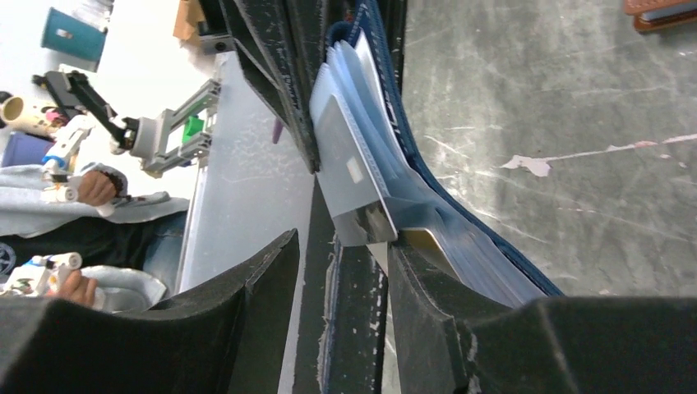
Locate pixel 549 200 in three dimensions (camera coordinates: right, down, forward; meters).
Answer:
(0.127, 0.004, 0.232)

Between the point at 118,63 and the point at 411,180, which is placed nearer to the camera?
the point at 411,180

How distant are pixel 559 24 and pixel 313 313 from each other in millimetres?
336

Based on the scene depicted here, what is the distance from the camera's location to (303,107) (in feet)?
0.51

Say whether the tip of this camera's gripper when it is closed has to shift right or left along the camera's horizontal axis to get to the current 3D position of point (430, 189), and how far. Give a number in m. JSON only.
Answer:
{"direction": "right", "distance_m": 0.032}

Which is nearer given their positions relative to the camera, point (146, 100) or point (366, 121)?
point (366, 121)

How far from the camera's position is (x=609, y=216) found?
0.21m

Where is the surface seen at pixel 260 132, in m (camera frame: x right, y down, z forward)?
(-0.151, -0.101, 0.573)

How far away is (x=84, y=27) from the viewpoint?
2.19m

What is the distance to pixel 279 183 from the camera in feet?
1.62

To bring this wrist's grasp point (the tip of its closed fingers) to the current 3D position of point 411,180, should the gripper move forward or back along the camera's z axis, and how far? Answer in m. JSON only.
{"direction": "back", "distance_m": 0.027}

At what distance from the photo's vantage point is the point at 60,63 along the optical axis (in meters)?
2.20

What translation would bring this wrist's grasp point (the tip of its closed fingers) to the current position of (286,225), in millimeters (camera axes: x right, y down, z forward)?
(-82, 20, 307)

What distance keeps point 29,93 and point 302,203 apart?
8.612ft

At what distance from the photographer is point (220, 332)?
0.06 m

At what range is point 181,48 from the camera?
205.5cm

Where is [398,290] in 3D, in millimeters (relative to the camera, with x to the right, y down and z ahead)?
(13, 29, 107)

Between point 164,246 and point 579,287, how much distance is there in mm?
991

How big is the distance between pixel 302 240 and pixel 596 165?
304mm

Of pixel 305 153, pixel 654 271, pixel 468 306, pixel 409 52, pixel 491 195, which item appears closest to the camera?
pixel 468 306

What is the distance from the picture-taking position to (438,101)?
31.8cm

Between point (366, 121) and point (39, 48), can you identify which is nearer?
point (366, 121)

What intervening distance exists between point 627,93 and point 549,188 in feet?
0.23

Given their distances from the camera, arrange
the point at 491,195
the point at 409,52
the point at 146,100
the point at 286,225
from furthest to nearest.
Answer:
the point at 146,100 → the point at 286,225 → the point at 409,52 → the point at 491,195

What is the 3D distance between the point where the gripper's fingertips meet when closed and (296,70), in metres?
0.07

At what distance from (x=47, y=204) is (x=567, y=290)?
1172mm

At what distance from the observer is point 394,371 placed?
29.5 centimetres
